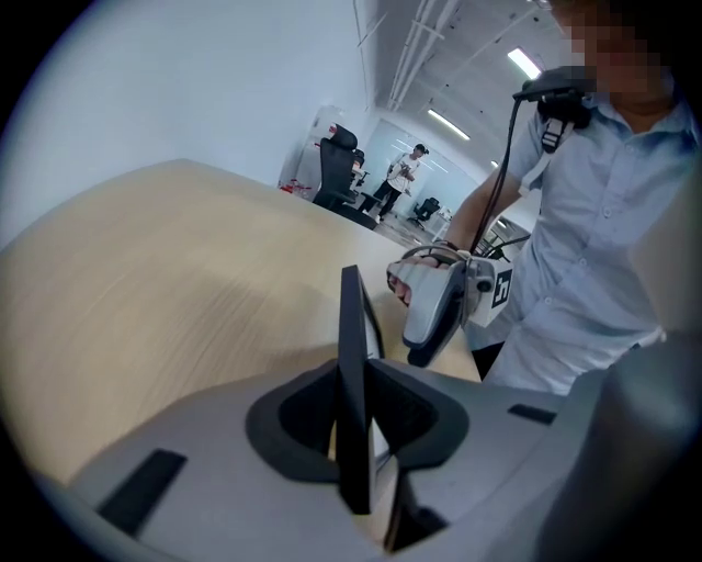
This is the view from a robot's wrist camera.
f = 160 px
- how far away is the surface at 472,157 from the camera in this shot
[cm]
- 363.9 centimeters.
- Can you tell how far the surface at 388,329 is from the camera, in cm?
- 24.6 centimeters.
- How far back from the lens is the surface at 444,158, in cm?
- 388.1 centimeters.
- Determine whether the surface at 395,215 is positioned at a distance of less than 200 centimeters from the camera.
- No.
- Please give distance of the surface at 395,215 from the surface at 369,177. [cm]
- 141.0 centimeters.
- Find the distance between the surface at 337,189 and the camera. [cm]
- 142.0 centimeters.
